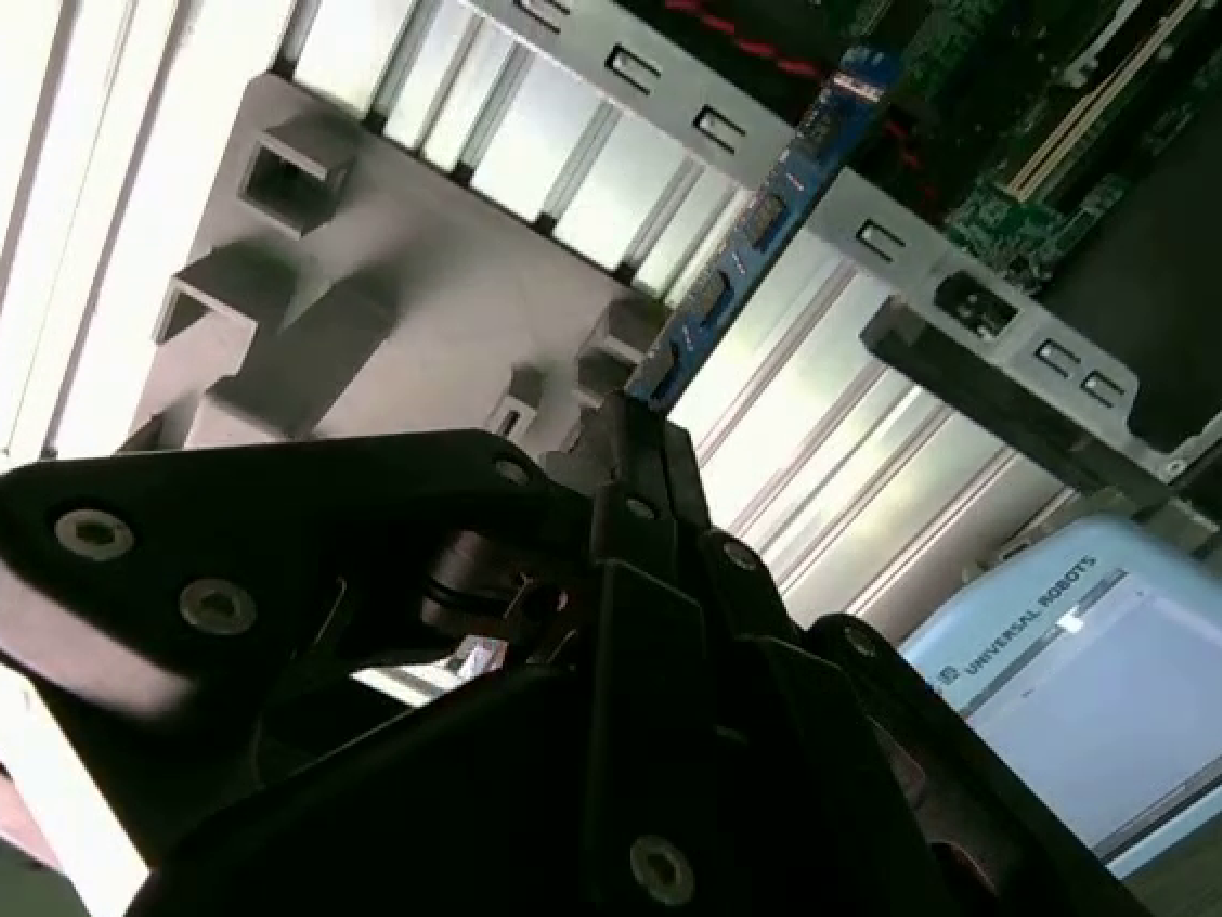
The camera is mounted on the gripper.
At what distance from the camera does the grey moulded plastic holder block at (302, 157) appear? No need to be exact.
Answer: That's 309 mm.
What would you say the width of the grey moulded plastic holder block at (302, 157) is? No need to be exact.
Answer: I'd say 39 mm.
